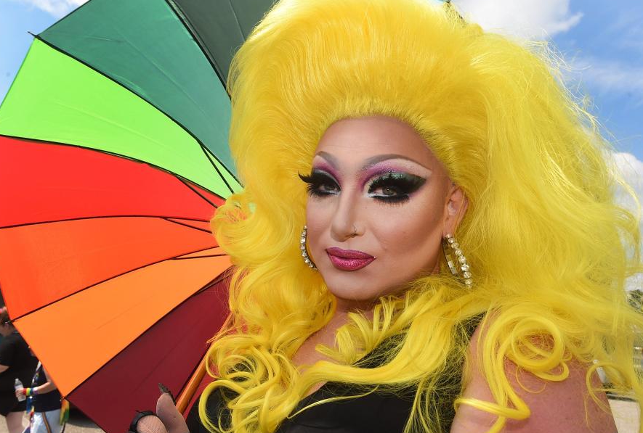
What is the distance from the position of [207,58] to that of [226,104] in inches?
8.3

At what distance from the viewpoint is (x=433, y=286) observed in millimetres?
1705

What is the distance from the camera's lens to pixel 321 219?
5.80 feet

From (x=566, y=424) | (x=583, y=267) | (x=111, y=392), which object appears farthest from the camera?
(x=111, y=392)

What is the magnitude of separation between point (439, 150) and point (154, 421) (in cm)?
131

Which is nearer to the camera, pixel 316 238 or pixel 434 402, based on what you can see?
pixel 434 402

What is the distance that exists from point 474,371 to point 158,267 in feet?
4.89

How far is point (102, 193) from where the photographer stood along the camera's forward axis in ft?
7.96

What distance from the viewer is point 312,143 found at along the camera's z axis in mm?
2006

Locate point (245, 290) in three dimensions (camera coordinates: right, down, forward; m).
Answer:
(-0.32, 0.32, 2.29)

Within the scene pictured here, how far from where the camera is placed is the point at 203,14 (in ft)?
7.58

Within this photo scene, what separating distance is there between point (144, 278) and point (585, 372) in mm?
1753

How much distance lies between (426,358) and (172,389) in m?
1.22

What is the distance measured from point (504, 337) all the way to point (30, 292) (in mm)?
1954

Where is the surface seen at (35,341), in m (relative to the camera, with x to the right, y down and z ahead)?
(-1.20, 0.52, 2.26)

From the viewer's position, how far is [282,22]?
6.36ft

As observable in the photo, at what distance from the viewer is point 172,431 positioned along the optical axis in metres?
1.88

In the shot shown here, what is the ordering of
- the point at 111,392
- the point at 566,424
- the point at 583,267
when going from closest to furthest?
the point at 566,424 → the point at 583,267 → the point at 111,392

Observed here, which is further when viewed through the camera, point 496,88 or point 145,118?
point 145,118

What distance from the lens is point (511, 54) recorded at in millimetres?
1726

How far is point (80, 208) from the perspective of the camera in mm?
2413

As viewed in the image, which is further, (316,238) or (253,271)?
(253,271)

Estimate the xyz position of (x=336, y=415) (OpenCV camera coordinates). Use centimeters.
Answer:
(4, 57, 154)
